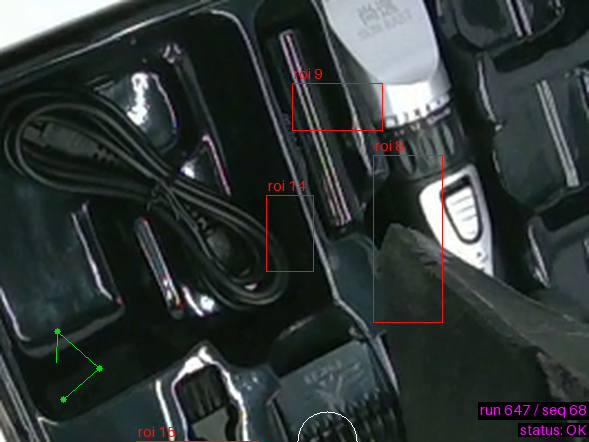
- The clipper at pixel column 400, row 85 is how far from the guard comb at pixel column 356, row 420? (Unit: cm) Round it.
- Roughly 11 centimeters.
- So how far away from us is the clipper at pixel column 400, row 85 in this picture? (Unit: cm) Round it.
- Somewhere near 29 centimeters.
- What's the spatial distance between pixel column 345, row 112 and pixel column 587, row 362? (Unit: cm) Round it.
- approx 20 centimeters
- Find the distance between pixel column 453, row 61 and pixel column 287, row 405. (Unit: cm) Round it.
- I get 13 centimeters.
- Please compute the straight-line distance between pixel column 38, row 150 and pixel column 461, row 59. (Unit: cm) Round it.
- About 15 centimeters apart.
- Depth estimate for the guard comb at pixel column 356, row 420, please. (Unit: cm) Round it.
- Roughly 30 centimeters.
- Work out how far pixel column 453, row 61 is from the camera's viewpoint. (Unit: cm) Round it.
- Roughly 31 centimeters from the viewpoint.
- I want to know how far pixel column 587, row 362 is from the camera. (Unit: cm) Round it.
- Its depth is about 10 centimeters.
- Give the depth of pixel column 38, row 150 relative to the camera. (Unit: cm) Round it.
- Maybe 27 centimeters.
